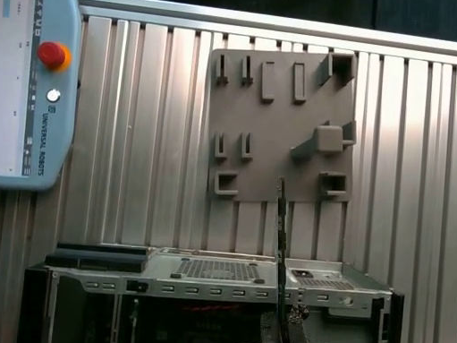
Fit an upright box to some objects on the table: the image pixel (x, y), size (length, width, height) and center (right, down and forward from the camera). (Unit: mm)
- gray plastic fixture plate: [273, 115]; [215, 203, 145]; [79, -69, 443] mm

